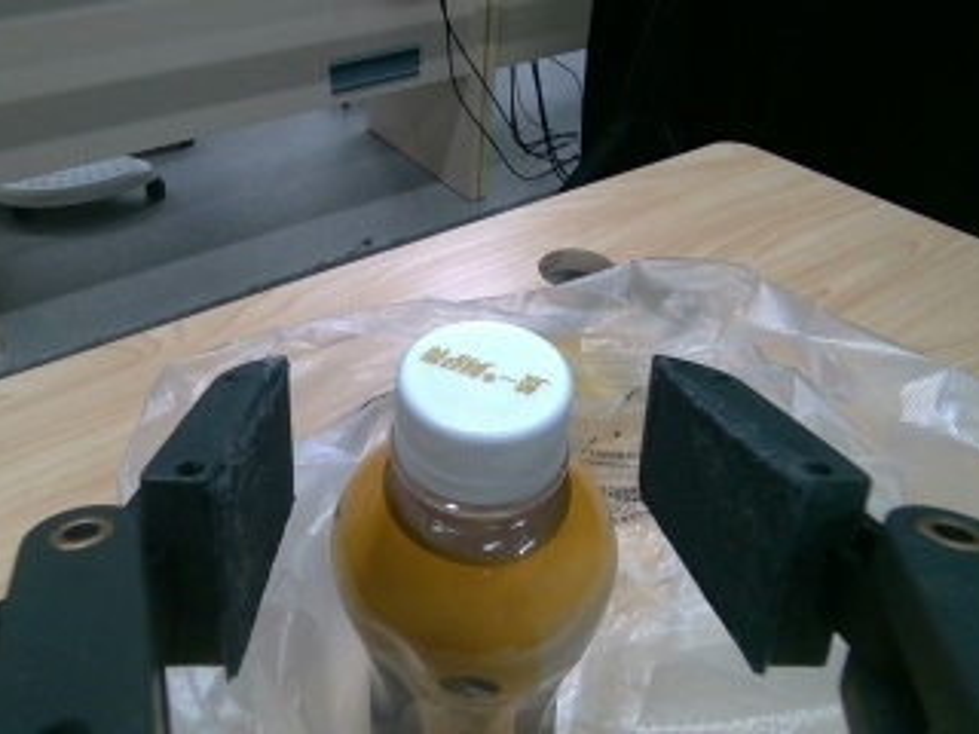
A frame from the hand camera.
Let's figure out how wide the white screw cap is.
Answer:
about 2.8 cm
